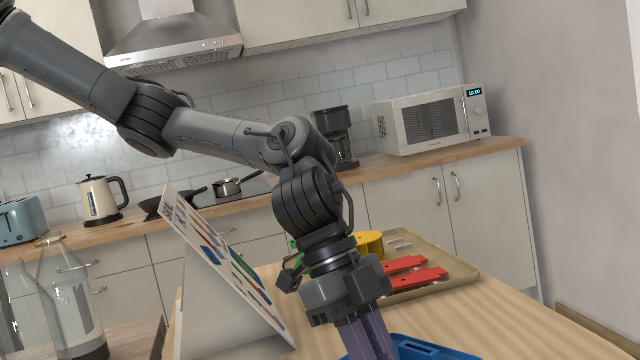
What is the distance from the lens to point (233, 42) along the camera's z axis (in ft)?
7.811

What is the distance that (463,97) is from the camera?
8.578ft

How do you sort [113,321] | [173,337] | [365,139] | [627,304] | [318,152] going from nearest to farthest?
[318,152] < [173,337] < [627,304] < [113,321] < [365,139]

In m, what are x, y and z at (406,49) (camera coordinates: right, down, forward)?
(0.491, -0.741, 3.031)

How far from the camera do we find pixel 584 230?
2.333 meters

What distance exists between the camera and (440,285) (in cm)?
94.0

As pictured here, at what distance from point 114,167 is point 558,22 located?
87.53 inches

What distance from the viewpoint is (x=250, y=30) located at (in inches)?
99.82

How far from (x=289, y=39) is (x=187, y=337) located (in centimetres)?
194.8

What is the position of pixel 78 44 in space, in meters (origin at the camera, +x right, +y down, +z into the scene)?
(-1.086, -0.610, 2.401)

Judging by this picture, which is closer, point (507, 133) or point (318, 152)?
point (318, 152)

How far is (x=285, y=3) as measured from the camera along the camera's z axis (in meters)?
2.553

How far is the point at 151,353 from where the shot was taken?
0.913 metres

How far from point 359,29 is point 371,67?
0.344m

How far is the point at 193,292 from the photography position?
0.861 meters

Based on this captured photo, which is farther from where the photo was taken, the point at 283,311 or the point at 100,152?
the point at 100,152

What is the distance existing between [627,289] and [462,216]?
74.4 centimetres

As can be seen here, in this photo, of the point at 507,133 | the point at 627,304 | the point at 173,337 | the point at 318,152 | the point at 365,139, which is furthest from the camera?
the point at 365,139

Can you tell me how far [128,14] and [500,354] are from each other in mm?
2604

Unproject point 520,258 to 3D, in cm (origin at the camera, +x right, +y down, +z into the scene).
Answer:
(99.8, 39.1, 265.5)

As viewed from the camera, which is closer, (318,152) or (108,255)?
(318,152)

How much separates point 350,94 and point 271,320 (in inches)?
90.09

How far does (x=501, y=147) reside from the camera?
2529mm
